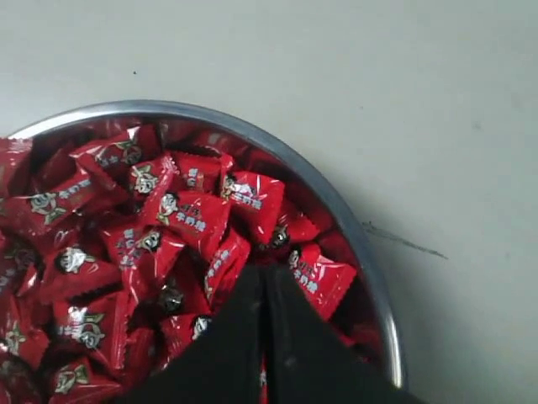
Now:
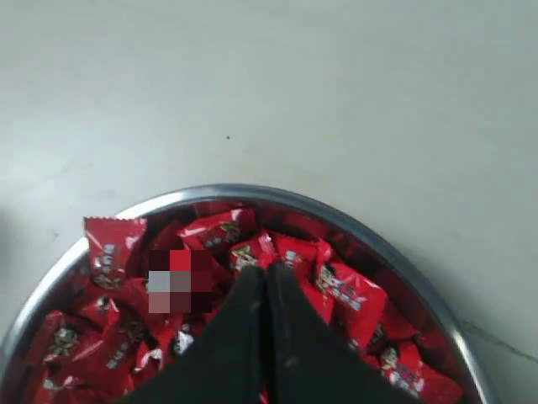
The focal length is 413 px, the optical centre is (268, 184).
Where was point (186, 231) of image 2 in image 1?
[79, 152]
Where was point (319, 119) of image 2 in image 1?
[224, 49]
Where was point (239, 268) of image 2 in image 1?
[138, 187]
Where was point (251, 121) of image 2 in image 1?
[155, 55]
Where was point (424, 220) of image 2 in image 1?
[326, 137]
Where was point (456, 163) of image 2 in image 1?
[354, 83]
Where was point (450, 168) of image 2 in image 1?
[348, 88]
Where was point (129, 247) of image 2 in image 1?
[12, 165]
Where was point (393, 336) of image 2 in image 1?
[297, 238]
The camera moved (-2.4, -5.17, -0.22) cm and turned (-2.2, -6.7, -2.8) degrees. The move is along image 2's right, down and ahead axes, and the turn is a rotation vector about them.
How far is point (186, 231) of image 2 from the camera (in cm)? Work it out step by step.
In image 1: (79, 152)
Lens distortion: small
With the camera's turn undone = (79, 152) rotated by (2.2, 6.7, 2.8) degrees = (136, 130)
Parallax in y = 130 - 231 = -101 px
Pixels from centre = 130 - 184 = -54 px
Depth = (focal length × move down - pixels from centre × move ahead) / parallax = (413 × (-5.17) - (-54) × (-0.22)) / (-101) = (-2135.21 - 11.88) / (-101) = -2147.09 / (-101) = 21.3 cm
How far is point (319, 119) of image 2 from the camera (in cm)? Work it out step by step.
In image 1: (224, 49)
Lens distortion: small
With the camera's turn undone = (224, 49) rotated by (2.2, 6.7, 2.8) degrees = (279, 31)
Parallax in y = 31 - 119 = -88 px
Pixels from centre = 31 - 184 = -153 px
Depth = (focal length × move down - pixels from centre × move ahead) / parallax = (413 × (-5.17) - (-153) × (-0.22)) / (-88) = (-2135.21 - 33.66) / (-88) = -2168.87 / (-88) = 24.6 cm
